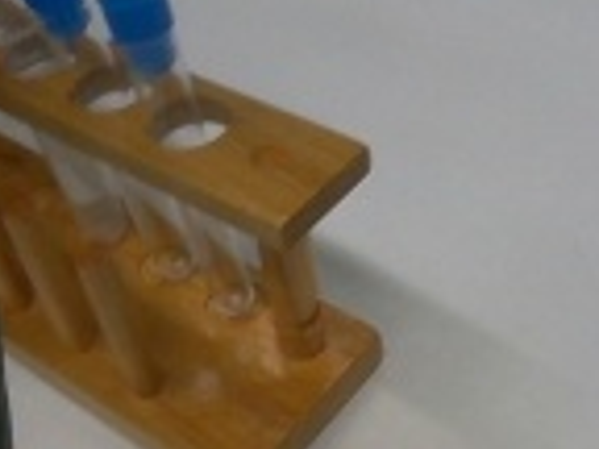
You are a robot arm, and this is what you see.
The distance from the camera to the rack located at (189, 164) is 22.6 cm.
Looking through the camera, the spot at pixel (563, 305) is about 29.1 cm away.
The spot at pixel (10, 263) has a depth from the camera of 28.3 cm.
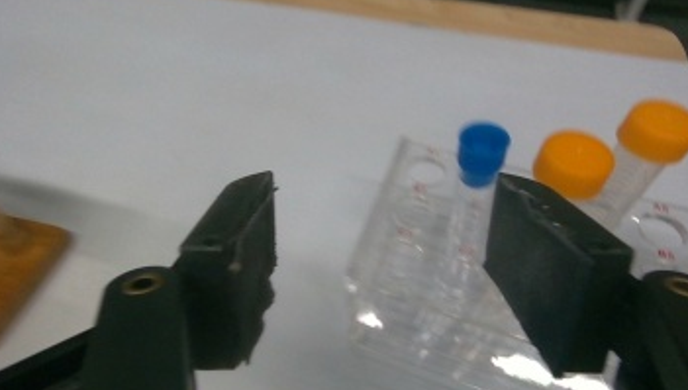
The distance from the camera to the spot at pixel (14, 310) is 22.1 cm.
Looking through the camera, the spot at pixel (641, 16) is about 153.6 cm away.
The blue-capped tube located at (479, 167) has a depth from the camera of 14.2 cm.
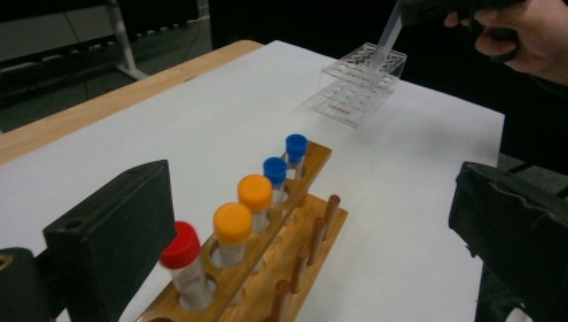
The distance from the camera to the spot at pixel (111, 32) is 163.3 cm.
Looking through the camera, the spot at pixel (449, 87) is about 104.0 cm away.
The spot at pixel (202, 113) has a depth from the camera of 45.1 cm.
